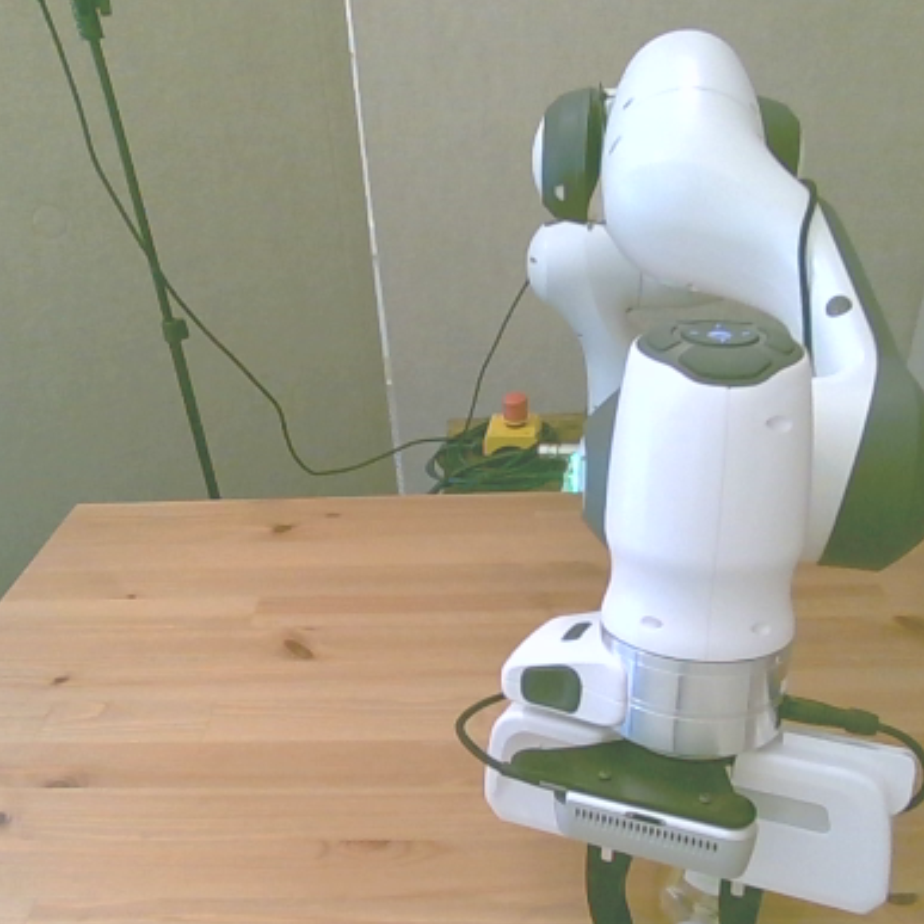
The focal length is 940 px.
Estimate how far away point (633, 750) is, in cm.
43.9
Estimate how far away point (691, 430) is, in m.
0.366
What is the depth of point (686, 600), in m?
0.390
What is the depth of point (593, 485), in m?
0.448
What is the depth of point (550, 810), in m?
0.478
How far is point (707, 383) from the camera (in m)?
0.364
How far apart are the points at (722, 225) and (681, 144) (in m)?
0.055
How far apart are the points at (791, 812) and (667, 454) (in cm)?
17.9
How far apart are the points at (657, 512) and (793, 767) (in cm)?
13.5
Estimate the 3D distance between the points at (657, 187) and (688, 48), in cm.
12.5
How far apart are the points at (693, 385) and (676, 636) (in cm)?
10.4
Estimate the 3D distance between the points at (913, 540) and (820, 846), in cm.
15.6
